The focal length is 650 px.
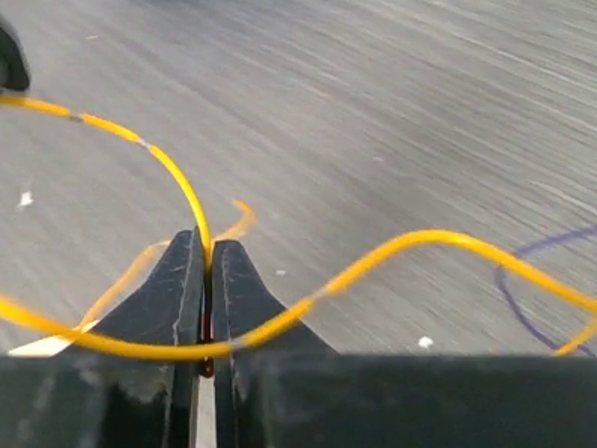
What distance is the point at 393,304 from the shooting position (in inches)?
12.69

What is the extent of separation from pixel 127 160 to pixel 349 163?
0.147m

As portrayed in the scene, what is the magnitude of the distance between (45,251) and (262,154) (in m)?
0.157

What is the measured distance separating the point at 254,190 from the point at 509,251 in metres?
0.136

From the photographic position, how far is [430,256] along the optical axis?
323mm

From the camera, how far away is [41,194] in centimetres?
42.3

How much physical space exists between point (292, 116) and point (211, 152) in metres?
0.054

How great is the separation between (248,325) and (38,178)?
379mm

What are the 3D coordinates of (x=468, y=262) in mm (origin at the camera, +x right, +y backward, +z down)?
(78, -316, 17)

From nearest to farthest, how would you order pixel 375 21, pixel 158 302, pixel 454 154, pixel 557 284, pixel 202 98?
pixel 158 302, pixel 557 284, pixel 454 154, pixel 375 21, pixel 202 98

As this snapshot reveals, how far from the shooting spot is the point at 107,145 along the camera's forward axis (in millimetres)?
416

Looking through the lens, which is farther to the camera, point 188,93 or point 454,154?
point 188,93

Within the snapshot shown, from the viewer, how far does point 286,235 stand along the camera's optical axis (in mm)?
352

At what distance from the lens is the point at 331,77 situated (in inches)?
14.66

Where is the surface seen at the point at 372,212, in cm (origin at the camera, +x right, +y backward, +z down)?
(3.7, -34.0, -0.6)

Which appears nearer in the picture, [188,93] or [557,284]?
[557,284]

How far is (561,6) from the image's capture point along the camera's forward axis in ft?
1.112

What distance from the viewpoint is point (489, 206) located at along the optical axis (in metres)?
0.321

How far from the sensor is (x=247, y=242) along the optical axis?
359 mm

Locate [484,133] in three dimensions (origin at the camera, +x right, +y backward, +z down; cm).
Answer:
(9.1, -33.3, -4.6)

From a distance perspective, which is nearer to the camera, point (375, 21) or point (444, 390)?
point (444, 390)

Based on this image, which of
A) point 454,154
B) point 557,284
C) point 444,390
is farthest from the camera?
point 454,154

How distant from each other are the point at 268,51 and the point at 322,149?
0.260 feet
